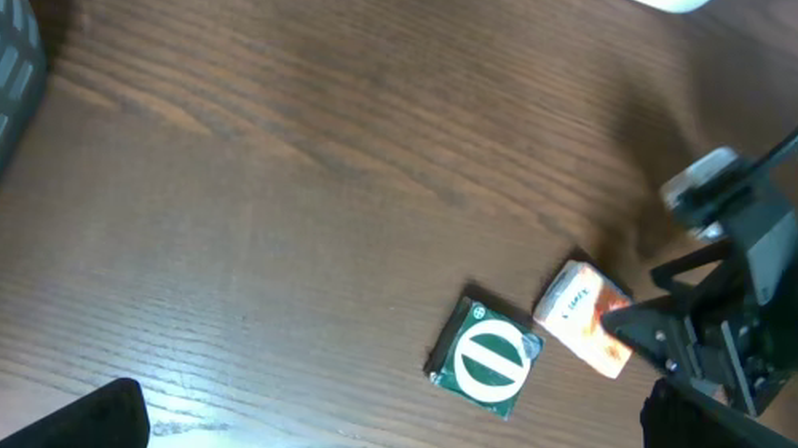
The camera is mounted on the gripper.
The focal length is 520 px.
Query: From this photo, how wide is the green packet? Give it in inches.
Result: 2.6 inches
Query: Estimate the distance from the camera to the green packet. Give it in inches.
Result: 13.9 inches
